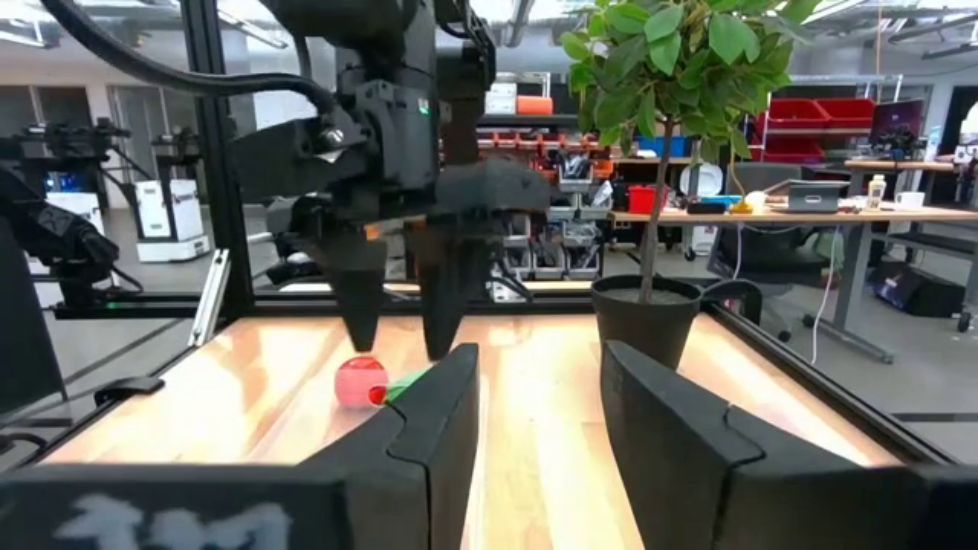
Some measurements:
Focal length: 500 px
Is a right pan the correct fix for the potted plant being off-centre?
Yes.
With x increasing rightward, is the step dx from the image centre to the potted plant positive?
Yes.
